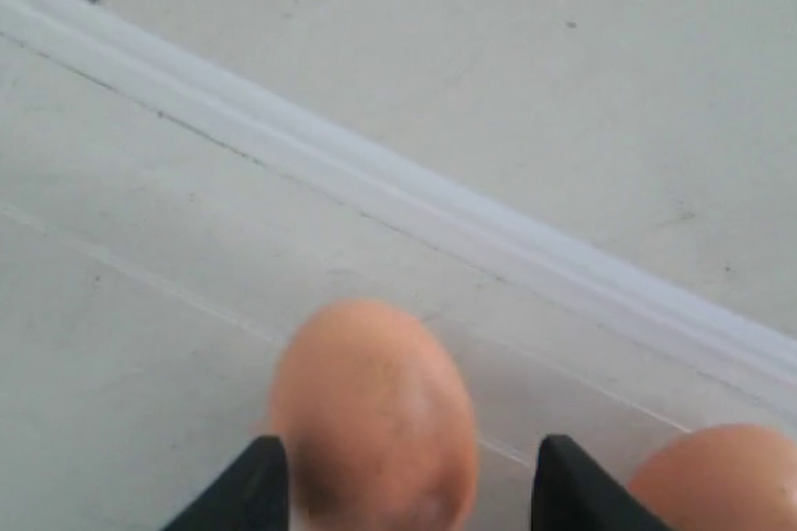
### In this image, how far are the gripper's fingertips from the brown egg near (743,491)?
Around 2.5 inches to the brown egg near (743,491).

